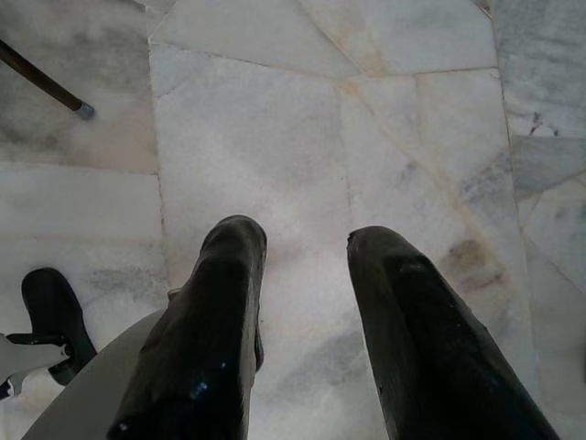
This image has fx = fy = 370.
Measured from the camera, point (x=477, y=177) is 65.2 cm away.
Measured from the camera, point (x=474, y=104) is 66.0 cm away.
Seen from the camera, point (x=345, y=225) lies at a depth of 62.8 cm.
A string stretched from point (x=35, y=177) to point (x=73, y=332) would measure 25.5 cm.
